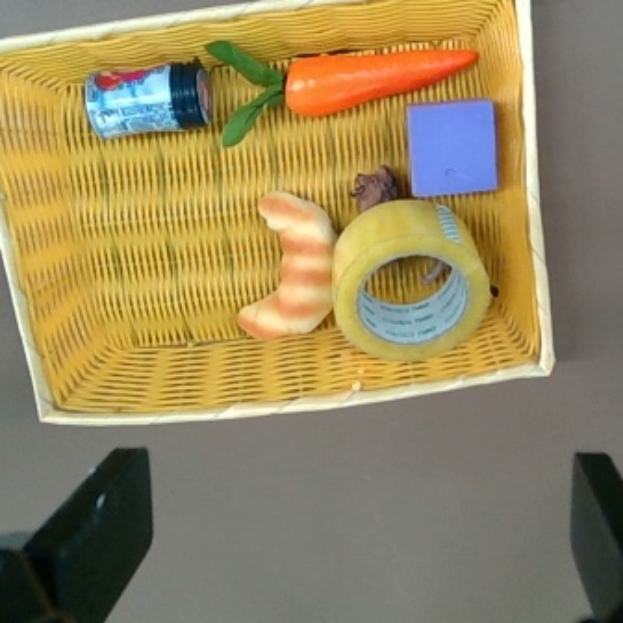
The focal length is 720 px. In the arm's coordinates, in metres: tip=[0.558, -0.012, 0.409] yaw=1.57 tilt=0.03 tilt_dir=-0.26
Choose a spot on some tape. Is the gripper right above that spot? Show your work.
Tape: pixel (369, 267)
Spot straight below the gripper: (399, 222)
Gap right in the image ≈ -0.021 m
Gap up in the image ≈ -0.030 m
Image right, in the arm's axes = (cos(yaw), sin(yaw)) = (cos(1.57), sin(1.57)) = (0.001, 1.000)
Image up, in the arm's axes = (-sin(yaw), cos(yaw)) = (-1.000, 0.001)
Move = gap right × image right + gap up × image up = -0.021 × (0.001, 1.000) + (-0.030) × (-1.000, 0.001) = (0.030, -0.021) m
Target = tip + move = (0.558, -0.012) + (0.030, -0.021) = (0.588, -0.033) m
Distance to move = √(0.030² + (-0.021)²) = 0.037 m
Lined up (within 0.02 m)? 0.037 ≥ 0.02, so no
